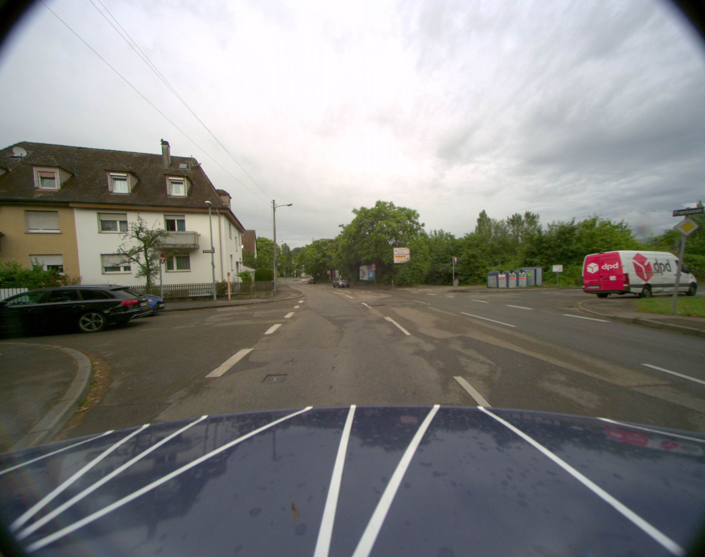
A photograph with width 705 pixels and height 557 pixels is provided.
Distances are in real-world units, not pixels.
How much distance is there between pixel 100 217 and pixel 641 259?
3325 cm

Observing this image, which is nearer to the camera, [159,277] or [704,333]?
[704,333]

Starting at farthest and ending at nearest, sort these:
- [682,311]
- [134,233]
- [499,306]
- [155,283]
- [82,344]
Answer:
1. [155,283]
2. [134,233]
3. [499,306]
4. [682,311]
5. [82,344]

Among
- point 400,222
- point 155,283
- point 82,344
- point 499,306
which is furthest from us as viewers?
point 400,222

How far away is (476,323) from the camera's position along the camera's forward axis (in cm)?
826

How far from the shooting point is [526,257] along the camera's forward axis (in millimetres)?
28541

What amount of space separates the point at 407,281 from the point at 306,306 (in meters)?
16.9

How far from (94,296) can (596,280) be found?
2248cm

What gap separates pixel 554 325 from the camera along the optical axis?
309 inches

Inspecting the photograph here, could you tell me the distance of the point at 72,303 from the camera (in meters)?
7.84

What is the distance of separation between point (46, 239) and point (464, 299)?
27.6 metres

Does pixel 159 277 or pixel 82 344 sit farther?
pixel 159 277

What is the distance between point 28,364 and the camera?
16.0 ft

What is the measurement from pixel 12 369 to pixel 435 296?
19220mm

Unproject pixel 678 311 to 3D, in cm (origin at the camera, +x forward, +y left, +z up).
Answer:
(860, -1127, -104)

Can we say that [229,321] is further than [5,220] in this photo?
No

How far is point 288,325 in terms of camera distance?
885cm

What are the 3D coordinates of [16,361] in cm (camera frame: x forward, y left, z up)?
(508, 693, -164)

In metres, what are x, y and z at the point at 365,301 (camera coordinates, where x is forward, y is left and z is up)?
(16.02, -0.76, -1.32)

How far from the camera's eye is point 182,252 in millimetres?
18546

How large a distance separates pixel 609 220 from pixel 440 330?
101 feet

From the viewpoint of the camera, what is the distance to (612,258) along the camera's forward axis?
13.1 meters

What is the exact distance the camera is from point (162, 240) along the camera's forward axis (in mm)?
17327
